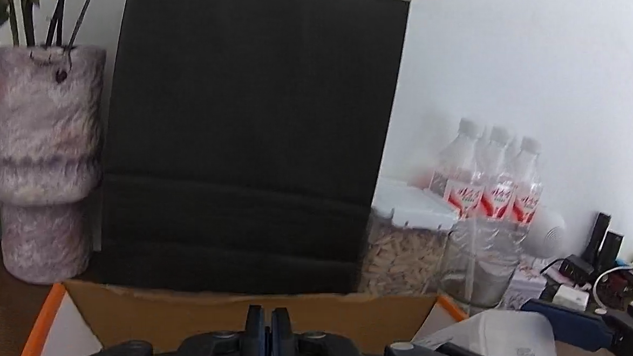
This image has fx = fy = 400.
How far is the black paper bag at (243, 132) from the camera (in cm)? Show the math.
Actual size ~ 25.0 cm
Opposite edges: (109, 110), (381, 156)
Size in pixels = sqrt((381 - 109)**2 + (156 - 110)**2) = 276 px
Depth = focal length * actual size / size in pixels = 400 * 25.0 / 276 = 36.2 cm
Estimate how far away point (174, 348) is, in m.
0.31
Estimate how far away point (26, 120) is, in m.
0.30
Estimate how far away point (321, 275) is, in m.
0.41
